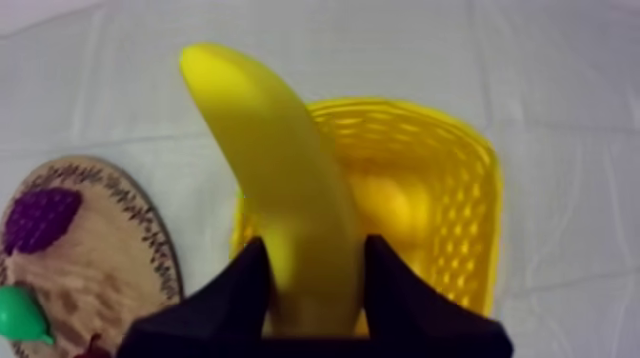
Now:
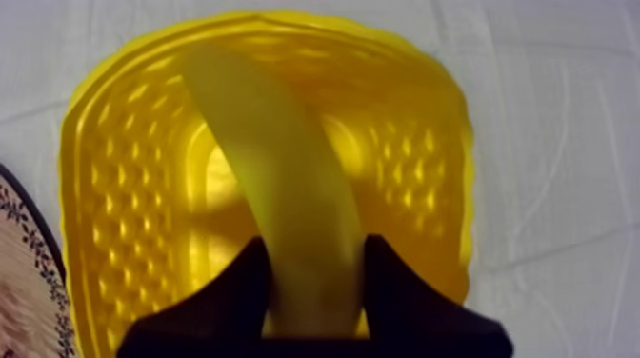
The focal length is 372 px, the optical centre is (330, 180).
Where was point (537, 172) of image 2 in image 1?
[551, 222]
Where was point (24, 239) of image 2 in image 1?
[143, 238]
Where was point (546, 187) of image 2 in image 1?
[557, 233]
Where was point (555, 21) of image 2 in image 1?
[572, 106]
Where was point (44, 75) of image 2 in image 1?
[177, 110]
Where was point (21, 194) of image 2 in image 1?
[147, 201]
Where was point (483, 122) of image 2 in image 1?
[512, 183]
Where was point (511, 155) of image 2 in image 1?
[532, 208]
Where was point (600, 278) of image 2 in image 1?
[601, 310]
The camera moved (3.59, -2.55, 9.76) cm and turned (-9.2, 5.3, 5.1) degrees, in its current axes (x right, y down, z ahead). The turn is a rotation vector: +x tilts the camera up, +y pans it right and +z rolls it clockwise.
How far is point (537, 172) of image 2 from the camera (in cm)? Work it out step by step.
In image 1: (551, 222)
Lens distortion: too large to triangulate
Depth ≈ 26.2 cm
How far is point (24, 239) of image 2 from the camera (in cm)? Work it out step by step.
In image 1: (143, 238)
Lens distortion: too large to triangulate
Depth ≈ 21.8 cm
